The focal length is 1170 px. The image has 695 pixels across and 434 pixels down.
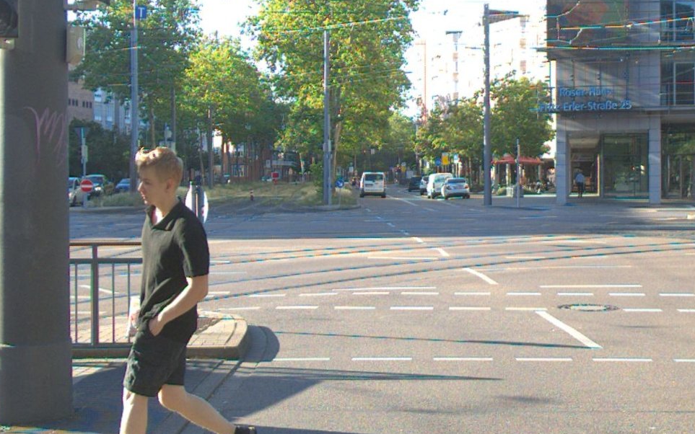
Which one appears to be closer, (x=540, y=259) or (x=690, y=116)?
(x=540, y=259)

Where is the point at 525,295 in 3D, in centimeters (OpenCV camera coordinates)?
(238, 100, 1544)

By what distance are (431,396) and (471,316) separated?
4.88 meters

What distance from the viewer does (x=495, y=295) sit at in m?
15.5

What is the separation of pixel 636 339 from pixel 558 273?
746cm

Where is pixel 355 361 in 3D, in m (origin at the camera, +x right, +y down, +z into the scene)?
(0.07, 1.16, 9.90)

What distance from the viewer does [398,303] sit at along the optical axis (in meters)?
14.6

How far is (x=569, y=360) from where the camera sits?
9.91 metres

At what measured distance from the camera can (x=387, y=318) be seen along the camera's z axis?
13117 millimetres

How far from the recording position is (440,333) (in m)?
11.8

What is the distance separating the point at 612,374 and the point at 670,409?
4.41 ft

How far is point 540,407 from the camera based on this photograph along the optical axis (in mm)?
7907

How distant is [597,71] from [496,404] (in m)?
57.1

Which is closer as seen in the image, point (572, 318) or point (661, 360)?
point (661, 360)

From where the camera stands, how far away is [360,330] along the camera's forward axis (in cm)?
1200

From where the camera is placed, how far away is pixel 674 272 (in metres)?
18.6

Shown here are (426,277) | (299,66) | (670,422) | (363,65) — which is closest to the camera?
(670,422)

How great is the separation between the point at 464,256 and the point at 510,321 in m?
10.8

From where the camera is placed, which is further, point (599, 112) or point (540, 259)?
point (599, 112)

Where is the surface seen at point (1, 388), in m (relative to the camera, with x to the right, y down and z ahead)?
(-2.58, 1.22, 9.00)

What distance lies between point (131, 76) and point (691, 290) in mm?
59238

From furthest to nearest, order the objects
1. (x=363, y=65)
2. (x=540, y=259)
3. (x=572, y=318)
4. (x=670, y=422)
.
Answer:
(x=363, y=65) > (x=540, y=259) > (x=572, y=318) > (x=670, y=422)

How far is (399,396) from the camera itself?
27.4 ft
